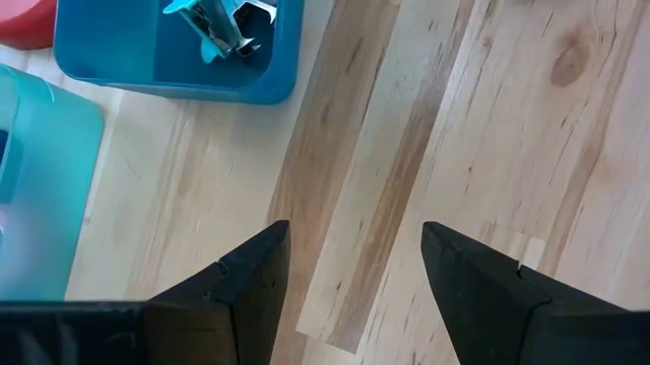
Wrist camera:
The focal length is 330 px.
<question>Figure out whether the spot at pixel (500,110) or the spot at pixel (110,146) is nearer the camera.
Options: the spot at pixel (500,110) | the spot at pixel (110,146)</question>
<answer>the spot at pixel (500,110)</answer>
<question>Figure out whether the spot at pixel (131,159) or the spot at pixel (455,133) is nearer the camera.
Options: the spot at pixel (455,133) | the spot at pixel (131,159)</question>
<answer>the spot at pixel (455,133)</answer>
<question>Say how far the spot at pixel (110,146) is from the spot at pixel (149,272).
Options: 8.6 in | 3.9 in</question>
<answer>3.9 in</answer>
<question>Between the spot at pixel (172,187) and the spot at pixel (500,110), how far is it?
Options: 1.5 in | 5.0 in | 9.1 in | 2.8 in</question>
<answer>9.1 in</answer>
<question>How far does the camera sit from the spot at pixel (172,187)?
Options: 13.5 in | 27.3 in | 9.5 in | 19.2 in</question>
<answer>9.5 in</answer>
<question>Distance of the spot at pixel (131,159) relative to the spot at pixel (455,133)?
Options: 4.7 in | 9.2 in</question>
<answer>9.2 in</answer>
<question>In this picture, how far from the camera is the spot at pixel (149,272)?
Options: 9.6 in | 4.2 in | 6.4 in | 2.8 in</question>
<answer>9.6 in</answer>
